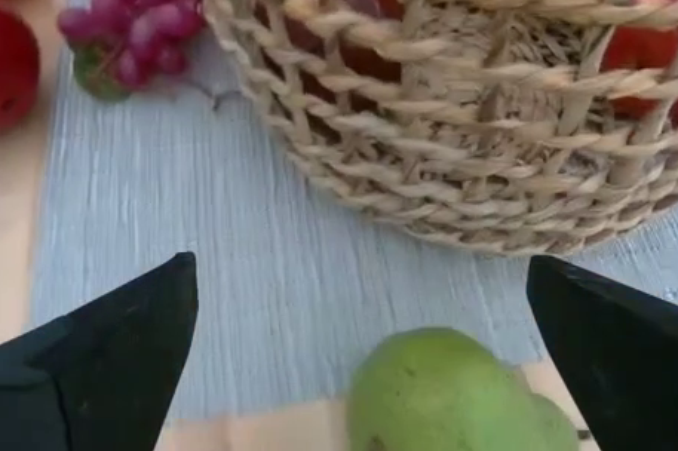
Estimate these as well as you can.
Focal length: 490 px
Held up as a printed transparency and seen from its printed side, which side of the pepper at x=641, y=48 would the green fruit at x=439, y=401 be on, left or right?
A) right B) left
B
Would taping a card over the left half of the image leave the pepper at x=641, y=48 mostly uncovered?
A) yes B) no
A
